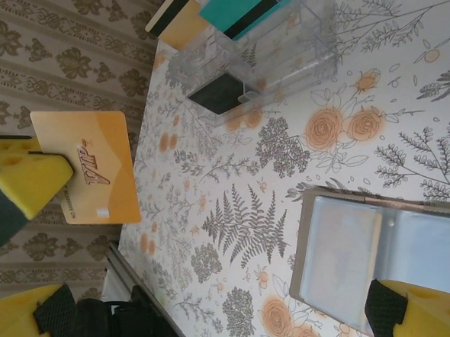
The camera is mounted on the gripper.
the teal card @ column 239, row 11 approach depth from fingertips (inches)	11
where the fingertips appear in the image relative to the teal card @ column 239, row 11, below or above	below
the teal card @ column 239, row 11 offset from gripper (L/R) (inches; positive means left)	-1
